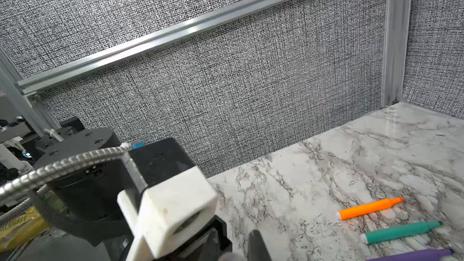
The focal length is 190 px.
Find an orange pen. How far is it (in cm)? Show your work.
Pixel: (345, 214)
Edges: (338, 216), (403, 199)
Size in the image = sqrt((403 - 338)^2 + (216 - 199)^2) = 67 px
True size: about 12.2 cm
Depth = focal length * true size / size in the image = 190 * 12.2 / 67 = 34.6 cm
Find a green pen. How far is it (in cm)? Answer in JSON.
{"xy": [417, 228], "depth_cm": 30.1}
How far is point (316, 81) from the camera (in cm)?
62.0
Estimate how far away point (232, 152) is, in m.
0.656
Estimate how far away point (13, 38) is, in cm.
43.3
